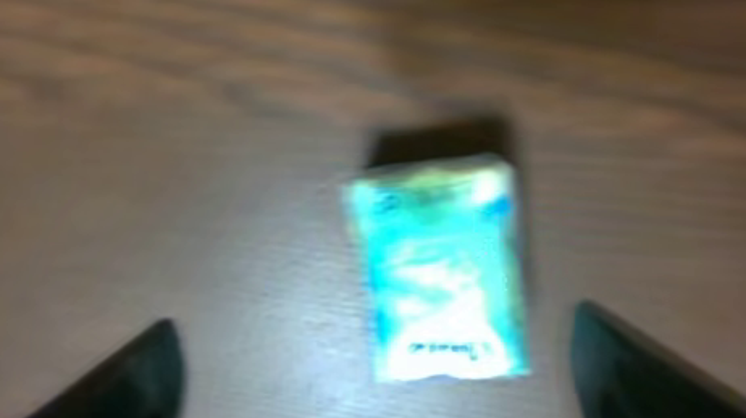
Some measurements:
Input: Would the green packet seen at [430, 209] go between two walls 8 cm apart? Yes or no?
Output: Yes
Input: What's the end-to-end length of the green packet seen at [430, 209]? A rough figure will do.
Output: 7 cm
